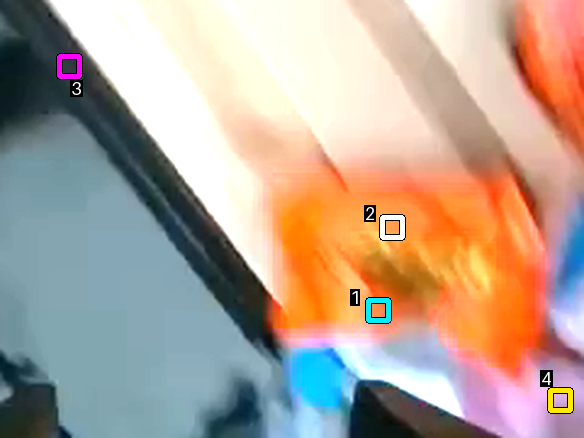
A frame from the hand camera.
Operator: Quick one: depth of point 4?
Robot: approximately 225 millimetres
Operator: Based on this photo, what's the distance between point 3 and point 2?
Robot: approximately 122 millimetres
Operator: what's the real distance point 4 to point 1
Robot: approximately 53 millimetres
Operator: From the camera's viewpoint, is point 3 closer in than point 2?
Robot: no
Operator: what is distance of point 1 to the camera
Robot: approximately 231 millimetres
